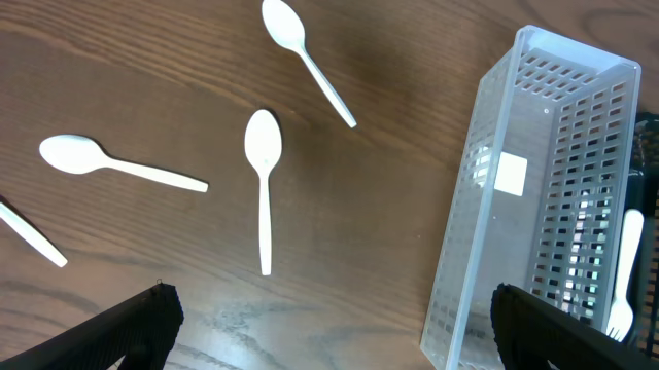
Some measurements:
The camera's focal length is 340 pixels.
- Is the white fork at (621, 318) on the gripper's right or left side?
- right
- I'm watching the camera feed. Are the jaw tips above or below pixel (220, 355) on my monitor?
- above
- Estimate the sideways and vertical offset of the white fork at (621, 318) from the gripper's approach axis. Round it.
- 0.32 metres to the right and 0.22 metres down
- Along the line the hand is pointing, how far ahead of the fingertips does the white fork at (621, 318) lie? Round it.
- roughly 0.19 metres
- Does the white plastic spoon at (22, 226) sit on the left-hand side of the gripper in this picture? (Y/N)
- Y
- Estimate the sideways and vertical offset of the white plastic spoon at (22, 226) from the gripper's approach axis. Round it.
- 0.30 metres to the left and 0.10 metres down
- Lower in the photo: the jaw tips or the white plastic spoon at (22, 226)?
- the jaw tips
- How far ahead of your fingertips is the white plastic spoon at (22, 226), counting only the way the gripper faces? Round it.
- roughly 0.19 metres
